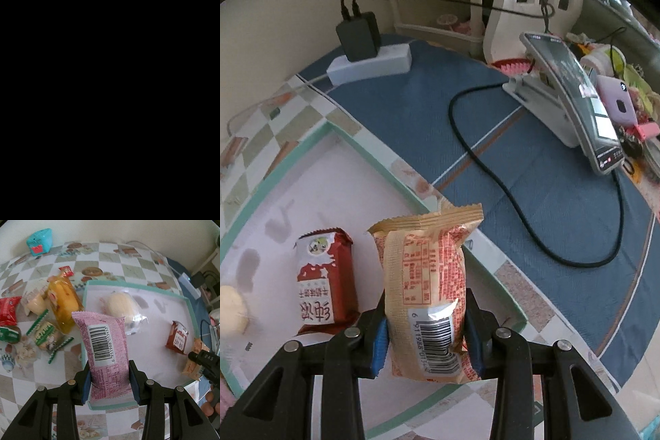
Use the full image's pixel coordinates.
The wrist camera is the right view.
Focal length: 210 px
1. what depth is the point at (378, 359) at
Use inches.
2.5 in.
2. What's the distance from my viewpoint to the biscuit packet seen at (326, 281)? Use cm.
11.7 cm.
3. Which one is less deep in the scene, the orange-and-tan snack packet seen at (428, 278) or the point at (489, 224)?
The orange-and-tan snack packet seen at (428, 278).
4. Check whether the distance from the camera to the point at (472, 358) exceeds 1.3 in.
Yes.
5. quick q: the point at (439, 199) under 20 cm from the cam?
Yes.
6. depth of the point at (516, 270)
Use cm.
14.4 cm.
